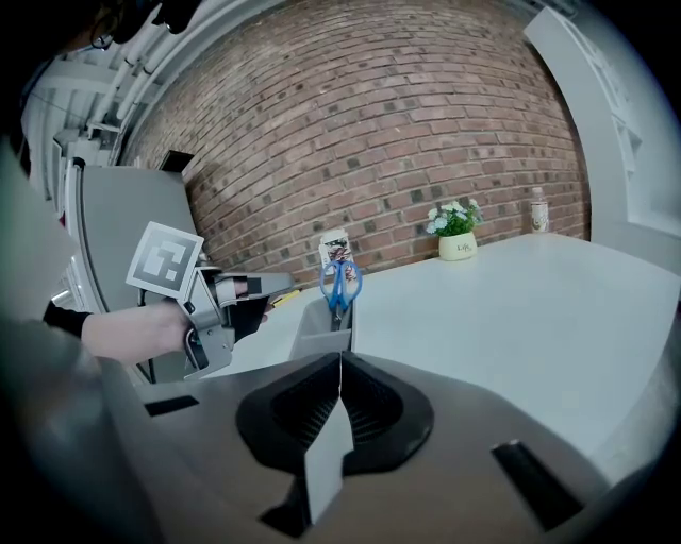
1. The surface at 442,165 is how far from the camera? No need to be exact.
45 cm
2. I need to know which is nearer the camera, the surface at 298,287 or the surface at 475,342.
the surface at 475,342
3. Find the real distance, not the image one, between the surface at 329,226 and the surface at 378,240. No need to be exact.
19 cm
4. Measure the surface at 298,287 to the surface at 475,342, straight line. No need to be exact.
63 cm
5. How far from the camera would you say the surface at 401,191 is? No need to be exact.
50 cm
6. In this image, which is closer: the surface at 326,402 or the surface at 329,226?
the surface at 326,402
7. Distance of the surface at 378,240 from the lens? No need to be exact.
57 cm
